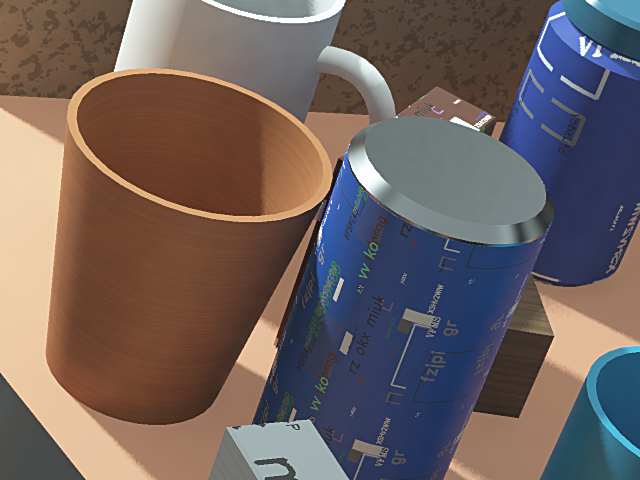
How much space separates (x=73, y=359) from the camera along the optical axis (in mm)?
668

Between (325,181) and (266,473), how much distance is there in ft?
0.478

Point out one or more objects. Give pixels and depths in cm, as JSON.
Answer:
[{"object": "can", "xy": [407, 295], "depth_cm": 60.9}]

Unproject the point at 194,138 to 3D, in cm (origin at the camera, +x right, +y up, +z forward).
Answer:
(-4.2, 3.4, 69.4)

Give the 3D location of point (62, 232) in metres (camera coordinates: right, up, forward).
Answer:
(-0.082, 0.002, 0.654)

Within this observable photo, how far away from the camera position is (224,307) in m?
0.646

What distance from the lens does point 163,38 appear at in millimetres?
725

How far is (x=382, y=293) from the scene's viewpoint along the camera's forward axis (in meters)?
0.612

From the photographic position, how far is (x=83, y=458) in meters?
0.653

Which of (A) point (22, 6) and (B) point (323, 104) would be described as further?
(B) point (323, 104)

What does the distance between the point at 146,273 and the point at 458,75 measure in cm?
30.3

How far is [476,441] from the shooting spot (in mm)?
721

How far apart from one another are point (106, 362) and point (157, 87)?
0.094 m

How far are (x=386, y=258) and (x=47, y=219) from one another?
0.636 ft

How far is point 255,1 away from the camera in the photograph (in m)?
0.783

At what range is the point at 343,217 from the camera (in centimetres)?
61.7

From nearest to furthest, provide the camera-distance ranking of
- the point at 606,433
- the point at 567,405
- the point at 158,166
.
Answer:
the point at 606,433 → the point at 158,166 → the point at 567,405

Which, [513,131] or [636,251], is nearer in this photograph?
[513,131]
